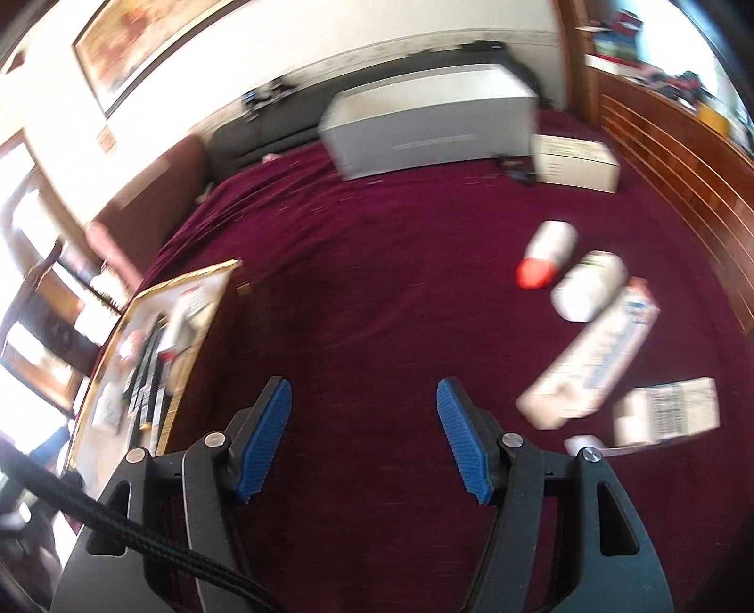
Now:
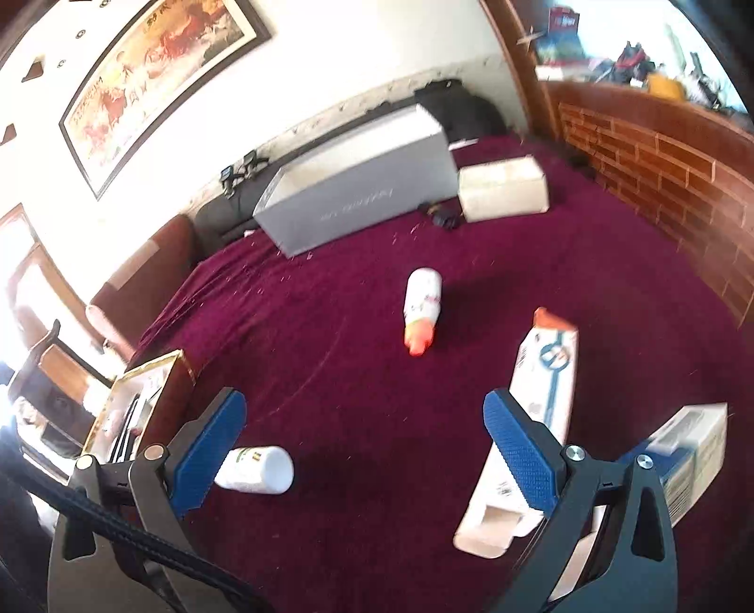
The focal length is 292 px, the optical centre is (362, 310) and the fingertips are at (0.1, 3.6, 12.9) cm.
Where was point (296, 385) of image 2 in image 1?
[387, 306]
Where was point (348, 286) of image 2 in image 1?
[431, 216]
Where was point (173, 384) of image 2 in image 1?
[219, 300]
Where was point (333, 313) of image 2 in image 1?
[420, 239]
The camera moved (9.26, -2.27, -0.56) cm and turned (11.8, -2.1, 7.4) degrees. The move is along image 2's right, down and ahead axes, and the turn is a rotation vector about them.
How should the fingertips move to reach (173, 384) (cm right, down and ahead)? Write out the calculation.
In image 1: (219, 300)
Lens distortion: too large to triangulate
Depth ≈ 27.4 cm
Right of the camera ≈ -21.6 cm
Down from the camera ≈ 8.5 cm
Offset = (right, down, depth) - fingertips = (-21.6, 8.5, 27.4) - (0.1, 3.6, 12.9) = (-21.7, 4.9, 14.5) cm
Between the fingers? no
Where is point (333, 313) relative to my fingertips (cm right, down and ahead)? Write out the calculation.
In image 1: (420, 239)
Lens distortion: small
Without the rotation = (420, 239) rotated by (-11.8, 2.1, -7.4) degrees = (424, 293)
Shift in x = 424 - 333 = 91 px
Pixels from centre = 424 - 362 = 62 px
Depth = (focal length × move right - pixels from centre × move ahead) / shift = (292 × 9.26 - 62 × (-0.56)) / 91 = (2703.92 - (-34.72)) / 91 = 2738.64 / 91 = 30.1 cm
Right of the camera = (x - centre x) × depth / focal length = (333 - 362) × 30.1 / 292 = -3.0 cm
Down from the camera = (y - centre y) × depth / focal length = (313 - 310) × 30.1 / 292 = 0.3 cm
Offset = (right, down, depth) - fingertips = (-3.0, 0.3, 30.1) - (0.1, 3.6, 12.9) = (-3.1, -3.3, 17.2) cm
Between the fingers? no
